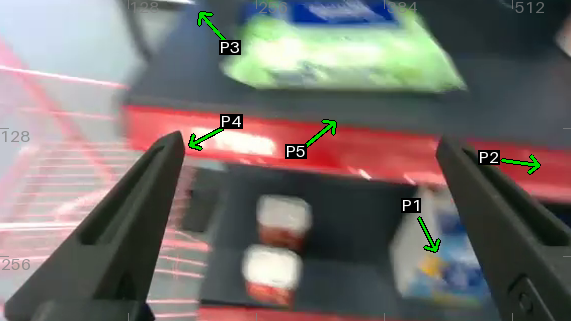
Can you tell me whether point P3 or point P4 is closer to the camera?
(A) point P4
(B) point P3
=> (A) point P4
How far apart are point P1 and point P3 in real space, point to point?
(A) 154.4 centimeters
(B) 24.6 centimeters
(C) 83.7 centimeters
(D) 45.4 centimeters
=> (D) 45.4 centimeters
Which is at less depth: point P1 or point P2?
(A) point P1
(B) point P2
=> (B) point P2
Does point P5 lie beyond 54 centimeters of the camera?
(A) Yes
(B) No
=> (B) No
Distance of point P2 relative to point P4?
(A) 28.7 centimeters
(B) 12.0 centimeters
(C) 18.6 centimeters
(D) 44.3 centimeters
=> (A) 28.7 centimeters
